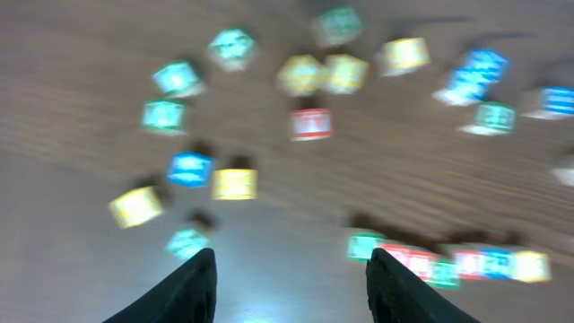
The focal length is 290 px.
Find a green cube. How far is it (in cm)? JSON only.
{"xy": [178, 80], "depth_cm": 29.5}
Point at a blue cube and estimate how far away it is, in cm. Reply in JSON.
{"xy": [190, 169], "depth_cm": 29.2}
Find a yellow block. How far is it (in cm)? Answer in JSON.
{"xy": [234, 180], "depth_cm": 29.6}
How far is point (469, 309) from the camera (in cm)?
34.5
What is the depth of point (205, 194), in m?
0.323
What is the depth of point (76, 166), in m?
0.311
